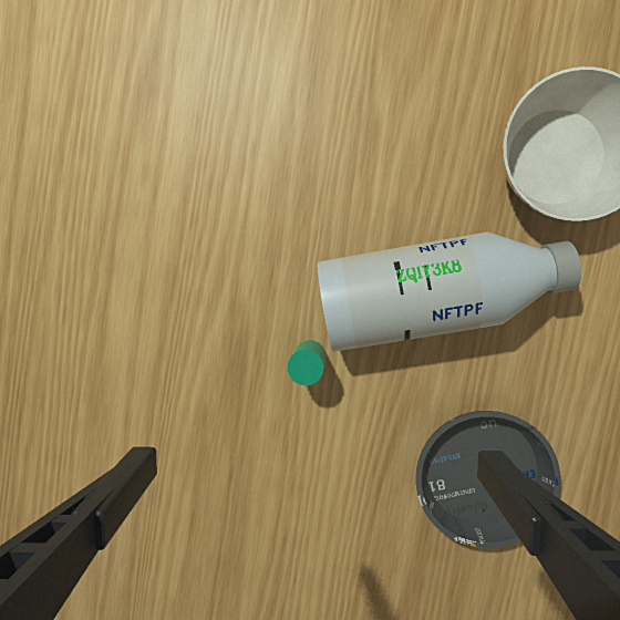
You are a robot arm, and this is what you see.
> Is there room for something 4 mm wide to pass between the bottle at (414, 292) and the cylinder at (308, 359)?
Yes.
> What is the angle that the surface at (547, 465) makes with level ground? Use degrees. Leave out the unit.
72
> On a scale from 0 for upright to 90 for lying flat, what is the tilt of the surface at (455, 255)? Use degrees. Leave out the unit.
49
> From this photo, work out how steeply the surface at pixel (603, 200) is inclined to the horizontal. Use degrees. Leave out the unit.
71
